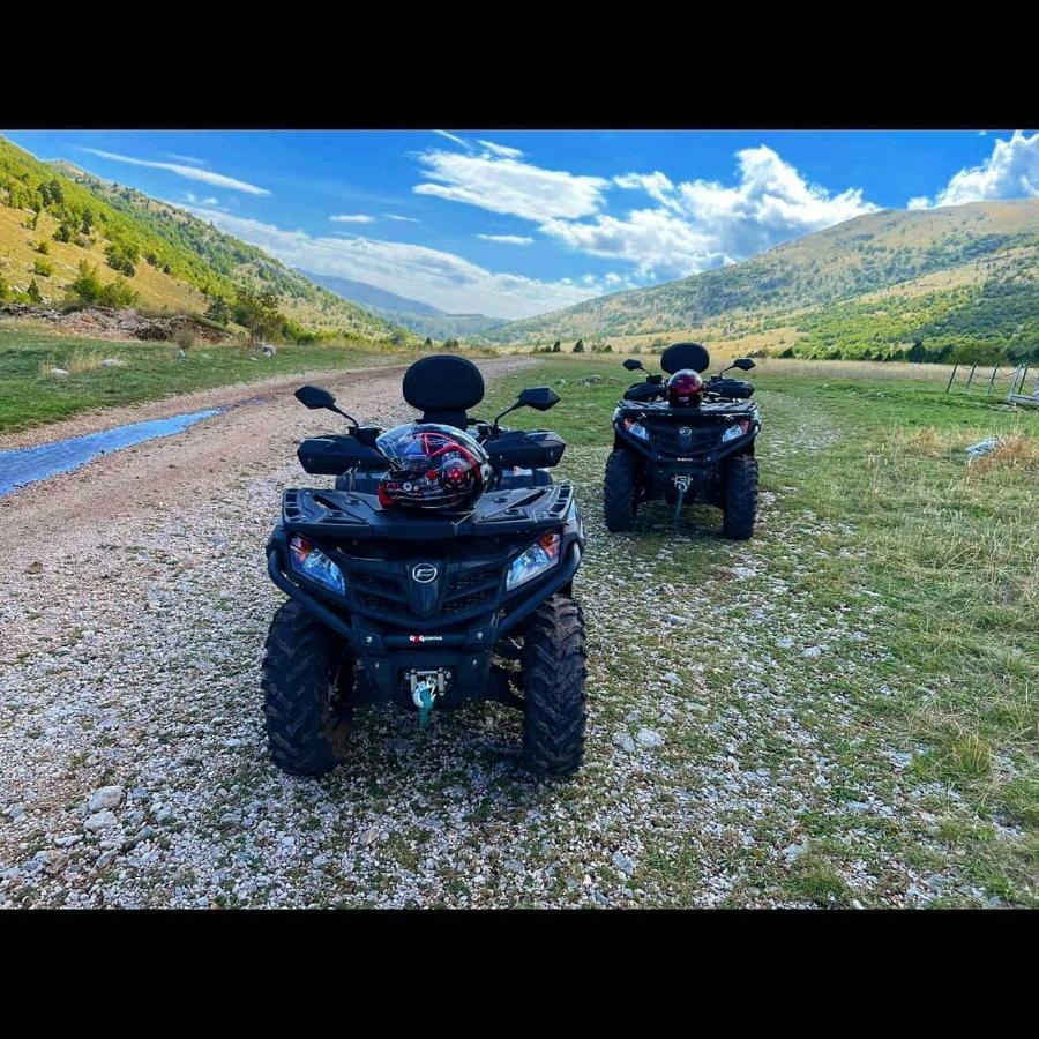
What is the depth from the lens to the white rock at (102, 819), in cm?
291.2
